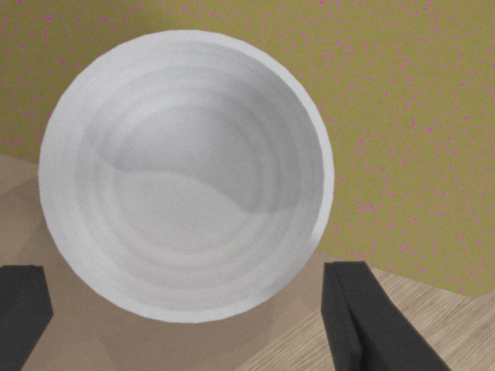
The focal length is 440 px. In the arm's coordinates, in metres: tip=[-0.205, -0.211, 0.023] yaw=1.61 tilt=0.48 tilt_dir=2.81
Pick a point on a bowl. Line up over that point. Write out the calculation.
Bowl: pixel (186, 176)
Spot straight below the gripper: (184, 284)
Error right in the image ≈ 0.001 m
Error up in the image ≈ 0.033 m
Image right, in the arm's axes = (cos(yaw), sin(yaw)) = (cos(1.61), sin(1.61)) = (-0.039, 0.999)
Image up, in the arm's axes = (-sin(yaw), cos(yaw)) = (-0.999, -0.039)
Move = error right × image right + error up × image up = 0.001 × (-0.039, 0.999) + 0.033 × (-0.999, -0.039) = (-0.033, 0.000) m
New position = tip + move = (-0.205, -0.211) + (-0.033, 0.000) = (-0.238, -0.211) m
Length of the move = √((-0.033)² + 0.000²) = 0.033 m
Lined up already (within 0.02 m)? 0.033 ≥ 0.02, so no
